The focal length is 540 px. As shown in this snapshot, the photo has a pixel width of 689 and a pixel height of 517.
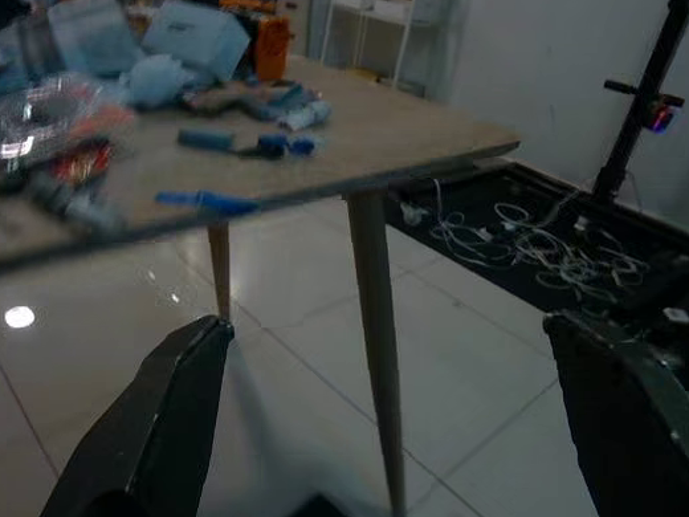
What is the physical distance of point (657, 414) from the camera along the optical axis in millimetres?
73

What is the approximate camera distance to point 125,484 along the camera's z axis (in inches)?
2.60

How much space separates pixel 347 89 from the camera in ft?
2.537

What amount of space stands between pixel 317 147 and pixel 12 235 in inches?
11.49

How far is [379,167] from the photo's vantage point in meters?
0.528

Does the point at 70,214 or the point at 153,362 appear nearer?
the point at 153,362

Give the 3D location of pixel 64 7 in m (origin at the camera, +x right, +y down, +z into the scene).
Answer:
(-0.312, -0.279, 0.605)

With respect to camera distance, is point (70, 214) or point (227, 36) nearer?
point (70, 214)

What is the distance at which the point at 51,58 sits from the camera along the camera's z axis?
56.9 cm

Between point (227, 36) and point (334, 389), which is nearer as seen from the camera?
point (227, 36)

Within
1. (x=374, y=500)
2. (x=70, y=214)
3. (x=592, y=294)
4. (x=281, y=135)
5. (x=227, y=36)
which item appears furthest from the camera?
(x=592, y=294)

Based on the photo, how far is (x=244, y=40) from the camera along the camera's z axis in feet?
2.327

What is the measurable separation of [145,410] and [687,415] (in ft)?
0.243

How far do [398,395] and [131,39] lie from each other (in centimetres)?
61.5

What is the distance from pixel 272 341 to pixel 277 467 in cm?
36.3

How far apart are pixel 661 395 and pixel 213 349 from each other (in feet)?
0.237

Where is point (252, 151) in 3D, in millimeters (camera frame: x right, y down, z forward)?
(-88, -102, 518)

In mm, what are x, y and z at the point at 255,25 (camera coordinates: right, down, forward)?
(-124, -323, 754)

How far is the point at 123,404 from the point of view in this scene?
77 mm

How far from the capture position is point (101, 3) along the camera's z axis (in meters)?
0.635

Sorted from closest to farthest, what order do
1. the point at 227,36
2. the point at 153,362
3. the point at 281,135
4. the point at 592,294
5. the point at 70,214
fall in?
the point at 153,362, the point at 70,214, the point at 281,135, the point at 227,36, the point at 592,294

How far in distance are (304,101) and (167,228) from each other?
31.1 cm

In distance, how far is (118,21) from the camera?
24.50 inches
